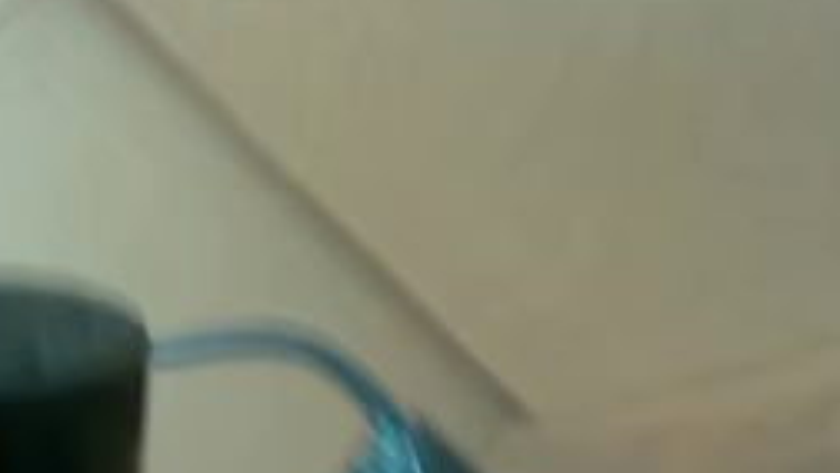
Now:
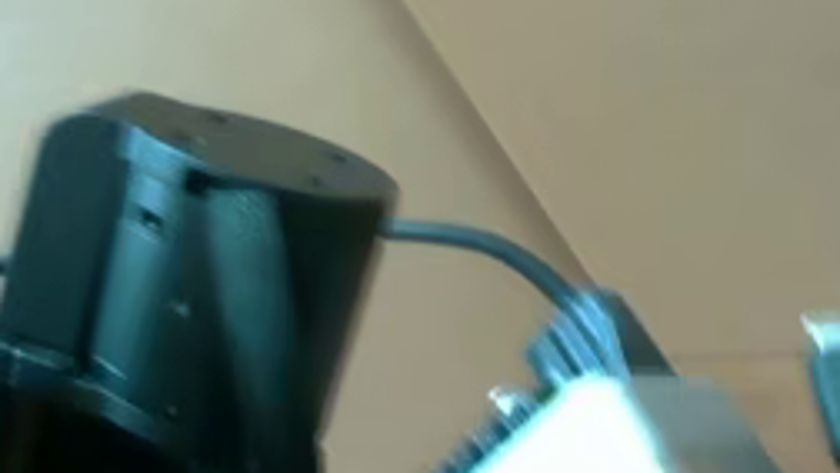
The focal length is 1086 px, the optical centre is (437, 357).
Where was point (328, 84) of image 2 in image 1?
[176, 213]
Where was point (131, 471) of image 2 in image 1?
moved
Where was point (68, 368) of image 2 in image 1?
moved
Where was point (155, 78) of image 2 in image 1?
out of view
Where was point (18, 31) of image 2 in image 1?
out of view
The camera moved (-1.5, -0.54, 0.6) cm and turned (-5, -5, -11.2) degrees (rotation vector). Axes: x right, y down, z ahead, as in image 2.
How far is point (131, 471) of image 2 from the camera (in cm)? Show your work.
Match in image 1: it moved, so can't triangulate
Depth by eye: about 23.4 cm
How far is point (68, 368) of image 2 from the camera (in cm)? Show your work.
Match in image 1: it moved, so can't triangulate
Depth by eye: about 22.0 cm
